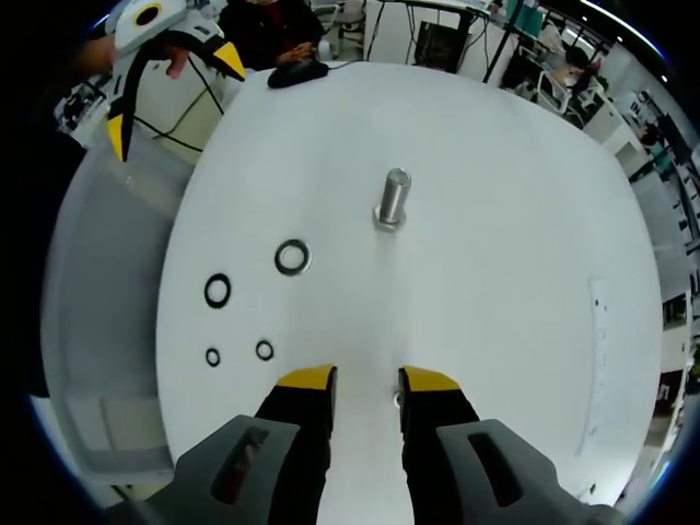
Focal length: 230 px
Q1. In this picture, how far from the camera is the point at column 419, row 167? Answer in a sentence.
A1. Relative to the camera, the point at column 419, row 167 sits at a depth of 0.246 m.

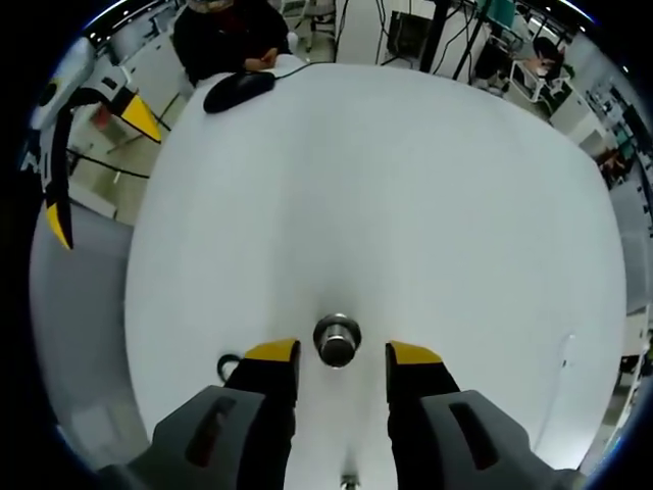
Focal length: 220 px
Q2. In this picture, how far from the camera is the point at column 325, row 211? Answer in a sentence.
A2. Relative to the camera, the point at column 325, row 211 sits at a depth of 0.187 m.

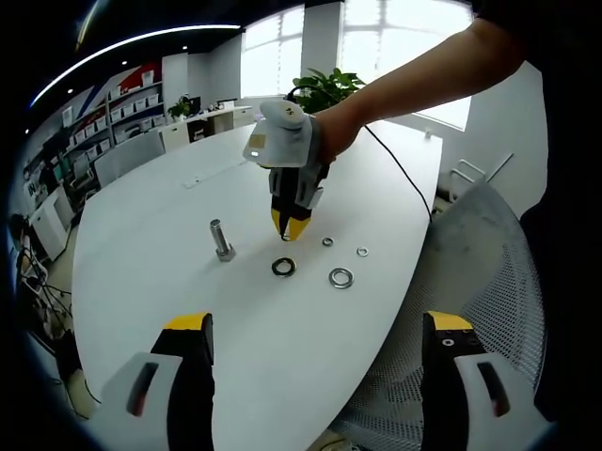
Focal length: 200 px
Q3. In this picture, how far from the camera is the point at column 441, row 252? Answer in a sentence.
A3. Relative to the camera, the point at column 441, row 252 sits at a depth of 0.298 m.

